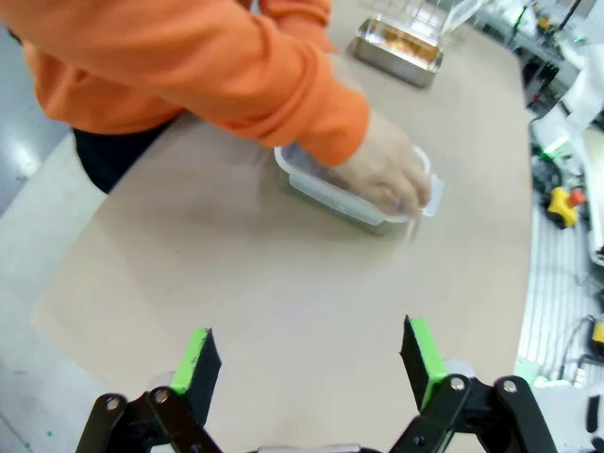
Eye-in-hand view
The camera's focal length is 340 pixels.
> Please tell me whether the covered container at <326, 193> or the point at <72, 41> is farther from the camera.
The covered container at <326, 193>
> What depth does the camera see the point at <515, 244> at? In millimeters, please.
487 mm
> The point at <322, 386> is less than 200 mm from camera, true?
No
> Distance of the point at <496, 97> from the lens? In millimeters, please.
671 mm
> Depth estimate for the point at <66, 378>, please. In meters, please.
0.951 m
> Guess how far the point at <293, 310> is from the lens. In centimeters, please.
38.1 cm
